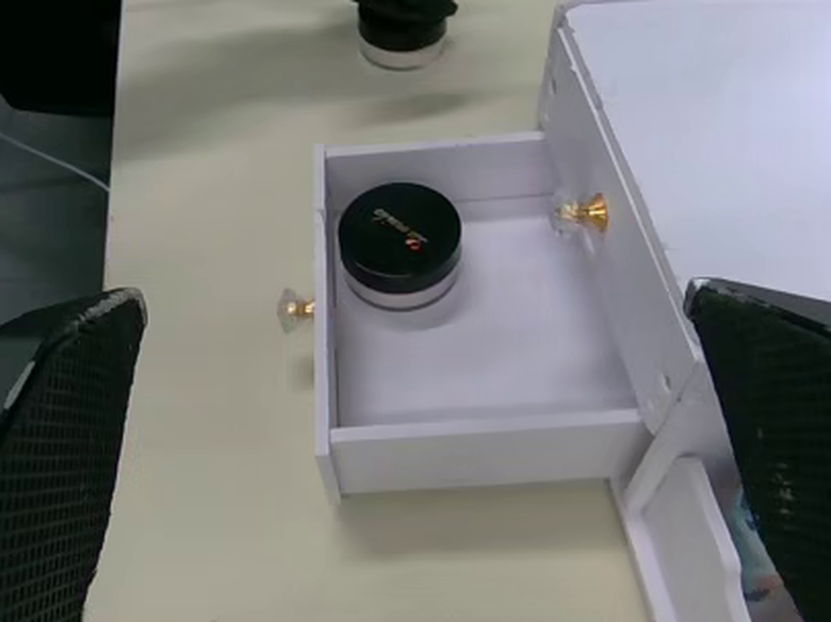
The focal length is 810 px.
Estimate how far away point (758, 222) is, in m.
0.240
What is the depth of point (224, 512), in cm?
31.3
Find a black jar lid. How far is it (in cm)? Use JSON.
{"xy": [397, 237], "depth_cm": 33.8}
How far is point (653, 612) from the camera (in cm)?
27.6
